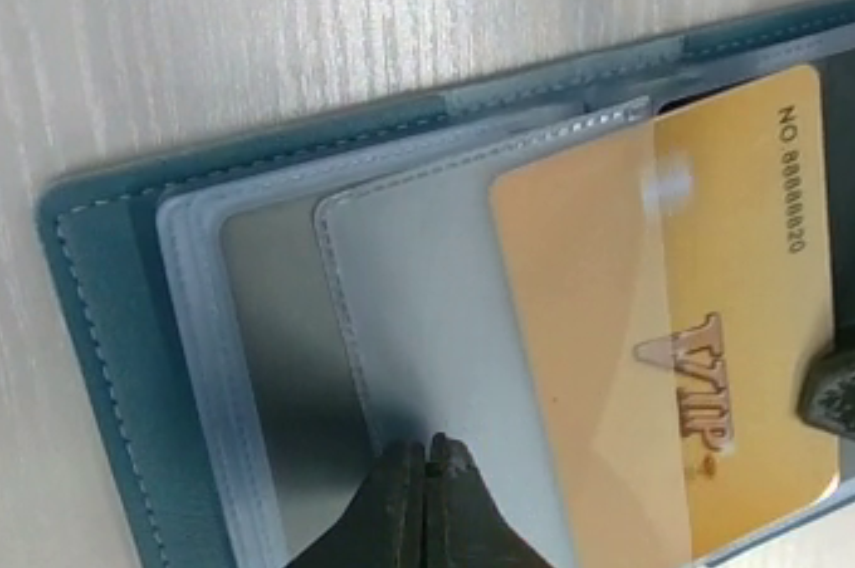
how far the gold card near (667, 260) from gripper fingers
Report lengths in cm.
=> 5.0cm
